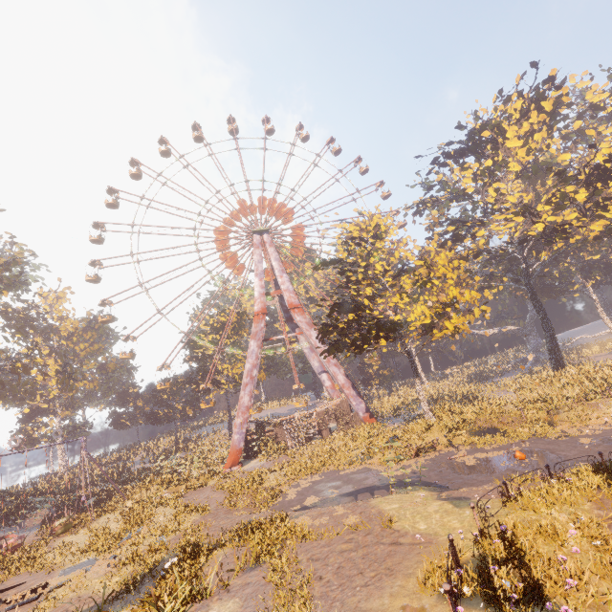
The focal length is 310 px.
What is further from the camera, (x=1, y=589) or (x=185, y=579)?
(x=1, y=589)

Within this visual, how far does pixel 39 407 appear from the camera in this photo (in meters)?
53.8

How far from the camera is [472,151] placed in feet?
106

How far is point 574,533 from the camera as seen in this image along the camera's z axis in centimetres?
782

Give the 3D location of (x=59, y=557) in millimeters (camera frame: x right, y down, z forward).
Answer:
(-13592, 13856, 16891)

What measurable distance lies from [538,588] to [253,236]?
39161 millimetres

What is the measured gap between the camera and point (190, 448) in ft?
159

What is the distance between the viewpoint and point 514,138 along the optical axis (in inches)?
1193

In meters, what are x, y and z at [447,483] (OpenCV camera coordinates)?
(7.07, 8.89, 15.34)

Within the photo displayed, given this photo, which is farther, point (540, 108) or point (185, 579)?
point (540, 108)

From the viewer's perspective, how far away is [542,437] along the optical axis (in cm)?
1900

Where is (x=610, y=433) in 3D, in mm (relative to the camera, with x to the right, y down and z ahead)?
(16858, 7066, 16938)

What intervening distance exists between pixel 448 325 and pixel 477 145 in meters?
21.6

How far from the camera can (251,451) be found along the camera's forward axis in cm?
3297

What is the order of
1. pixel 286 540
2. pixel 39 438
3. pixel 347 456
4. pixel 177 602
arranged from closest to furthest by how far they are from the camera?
pixel 177 602, pixel 286 540, pixel 347 456, pixel 39 438

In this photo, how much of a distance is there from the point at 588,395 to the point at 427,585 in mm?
21872

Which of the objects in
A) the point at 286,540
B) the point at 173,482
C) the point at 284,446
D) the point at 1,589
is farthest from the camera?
the point at 284,446

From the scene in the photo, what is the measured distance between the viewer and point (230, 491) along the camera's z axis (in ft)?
64.7

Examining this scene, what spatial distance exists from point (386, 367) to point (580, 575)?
5090 centimetres

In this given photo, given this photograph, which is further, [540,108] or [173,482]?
[540,108]

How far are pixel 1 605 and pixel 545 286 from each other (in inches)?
2476

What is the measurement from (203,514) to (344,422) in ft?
68.8

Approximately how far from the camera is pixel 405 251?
27156 millimetres
